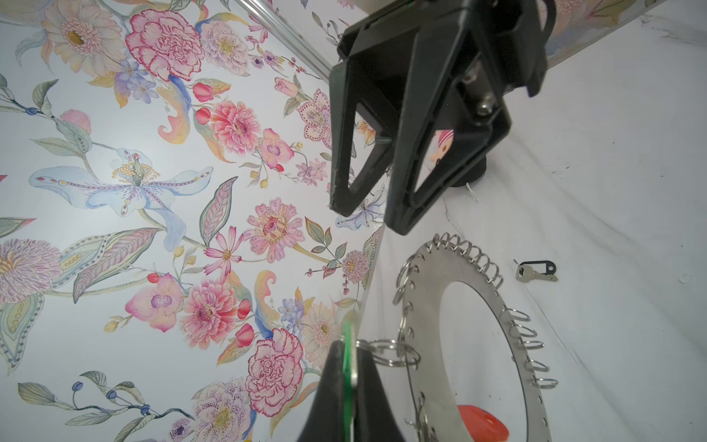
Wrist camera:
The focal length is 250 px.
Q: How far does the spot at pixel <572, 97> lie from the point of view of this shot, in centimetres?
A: 45.9
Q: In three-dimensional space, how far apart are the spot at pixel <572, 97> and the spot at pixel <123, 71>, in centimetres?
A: 88.3
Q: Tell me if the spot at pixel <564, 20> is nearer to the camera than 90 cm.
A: yes
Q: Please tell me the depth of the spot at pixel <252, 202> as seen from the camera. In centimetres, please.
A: 61.2
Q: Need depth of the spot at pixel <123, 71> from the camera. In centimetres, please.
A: 51.1
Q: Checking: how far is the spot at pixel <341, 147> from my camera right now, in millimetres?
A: 140
